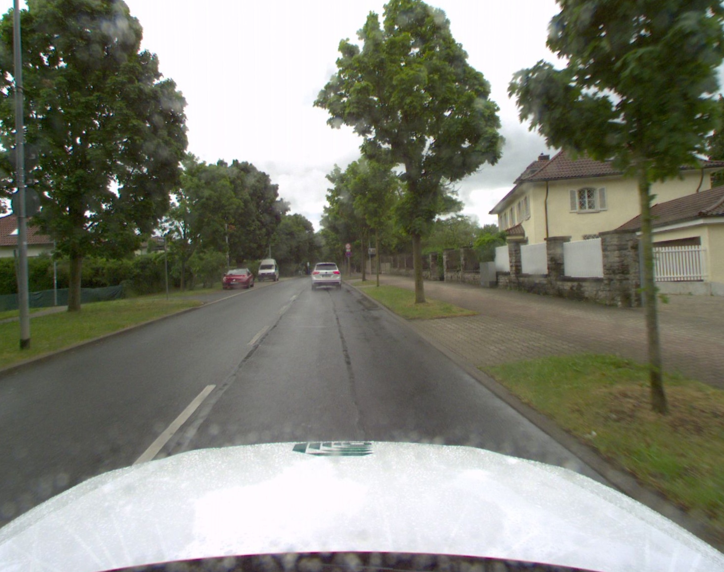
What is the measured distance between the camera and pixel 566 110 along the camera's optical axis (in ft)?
15.2

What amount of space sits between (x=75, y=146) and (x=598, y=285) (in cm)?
1746

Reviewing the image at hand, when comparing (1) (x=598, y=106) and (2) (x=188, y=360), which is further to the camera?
(2) (x=188, y=360)

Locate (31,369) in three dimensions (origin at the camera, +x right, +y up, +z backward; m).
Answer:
(-4.93, -1.22, -6.87)

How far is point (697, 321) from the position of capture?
29.6ft

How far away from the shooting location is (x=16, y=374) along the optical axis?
6.41m

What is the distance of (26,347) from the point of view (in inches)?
320

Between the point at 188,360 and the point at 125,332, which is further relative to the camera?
the point at 125,332

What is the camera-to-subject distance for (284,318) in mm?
12881

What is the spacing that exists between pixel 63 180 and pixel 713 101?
53.0 feet

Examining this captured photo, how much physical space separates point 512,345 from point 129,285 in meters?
30.8

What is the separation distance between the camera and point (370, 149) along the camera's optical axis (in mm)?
15419

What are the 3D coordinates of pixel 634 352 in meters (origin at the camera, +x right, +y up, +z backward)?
(3.56, -0.85, -6.73)

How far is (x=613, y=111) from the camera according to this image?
4534mm

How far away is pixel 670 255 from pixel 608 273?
433 inches

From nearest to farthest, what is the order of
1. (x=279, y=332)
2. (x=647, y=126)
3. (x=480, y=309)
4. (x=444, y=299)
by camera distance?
1. (x=647, y=126)
2. (x=279, y=332)
3. (x=480, y=309)
4. (x=444, y=299)

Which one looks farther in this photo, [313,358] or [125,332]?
[125,332]

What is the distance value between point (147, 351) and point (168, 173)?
36.0ft

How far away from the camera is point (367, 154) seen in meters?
15.9

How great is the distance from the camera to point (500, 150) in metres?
13.2

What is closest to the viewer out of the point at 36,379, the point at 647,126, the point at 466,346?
the point at 647,126

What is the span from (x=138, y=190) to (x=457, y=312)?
12320mm

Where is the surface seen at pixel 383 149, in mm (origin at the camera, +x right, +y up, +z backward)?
(658, 4513, -15905)
